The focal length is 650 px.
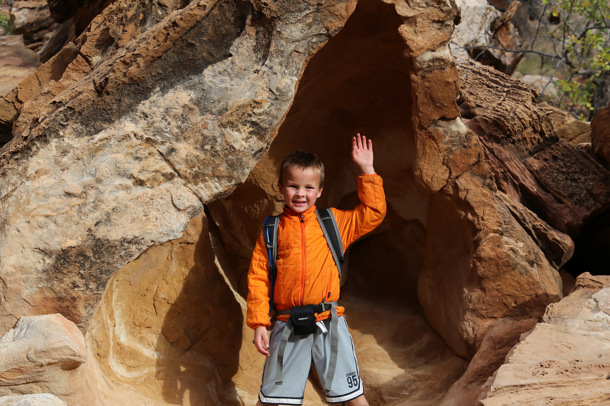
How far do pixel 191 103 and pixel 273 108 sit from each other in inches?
16.3

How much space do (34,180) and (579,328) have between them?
263 cm

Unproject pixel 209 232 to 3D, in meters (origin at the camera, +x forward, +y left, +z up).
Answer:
(4.49, 0.66, -0.21)

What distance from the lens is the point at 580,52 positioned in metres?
12.5

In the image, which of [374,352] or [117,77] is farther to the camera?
[374,352]

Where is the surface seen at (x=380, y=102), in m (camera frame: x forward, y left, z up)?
(4.27, -0.49, 0.65)

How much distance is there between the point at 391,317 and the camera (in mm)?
4568

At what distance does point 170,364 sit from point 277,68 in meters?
1.84

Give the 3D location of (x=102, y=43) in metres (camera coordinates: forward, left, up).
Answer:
(4.51, 1.42, 1.12)

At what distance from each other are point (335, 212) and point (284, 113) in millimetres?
593

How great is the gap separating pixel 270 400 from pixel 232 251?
1744 mm

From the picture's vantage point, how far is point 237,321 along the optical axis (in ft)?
14.1

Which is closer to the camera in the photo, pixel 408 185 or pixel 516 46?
pixel 408 185

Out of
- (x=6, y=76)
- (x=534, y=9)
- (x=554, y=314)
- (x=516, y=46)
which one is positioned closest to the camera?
(x=554, y=314)

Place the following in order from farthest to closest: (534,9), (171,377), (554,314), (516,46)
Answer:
1. (534,9)
2. (516,46)
3. (171,377)
4. (554,314)

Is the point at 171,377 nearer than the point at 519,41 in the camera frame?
Yes

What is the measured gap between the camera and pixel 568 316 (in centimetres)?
297

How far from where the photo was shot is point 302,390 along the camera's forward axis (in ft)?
10.5

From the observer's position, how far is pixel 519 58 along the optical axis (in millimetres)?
10329

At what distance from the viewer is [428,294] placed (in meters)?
4.28

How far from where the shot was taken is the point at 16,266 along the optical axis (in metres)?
3.09

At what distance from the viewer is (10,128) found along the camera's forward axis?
15.6ft

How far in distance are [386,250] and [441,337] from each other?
90 cm
